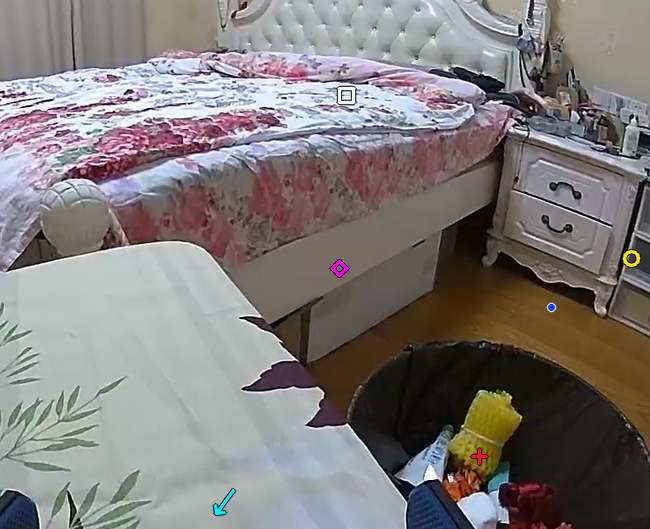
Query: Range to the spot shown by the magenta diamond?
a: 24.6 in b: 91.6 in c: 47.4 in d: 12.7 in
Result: c
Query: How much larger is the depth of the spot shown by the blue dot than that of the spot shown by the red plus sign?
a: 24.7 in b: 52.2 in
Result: b
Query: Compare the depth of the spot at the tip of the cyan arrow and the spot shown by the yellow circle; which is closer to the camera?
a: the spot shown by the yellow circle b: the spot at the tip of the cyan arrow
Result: b
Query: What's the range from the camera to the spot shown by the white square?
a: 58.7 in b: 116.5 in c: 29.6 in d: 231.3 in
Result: a
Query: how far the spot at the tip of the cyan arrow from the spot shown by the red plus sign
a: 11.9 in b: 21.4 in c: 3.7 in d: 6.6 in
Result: a
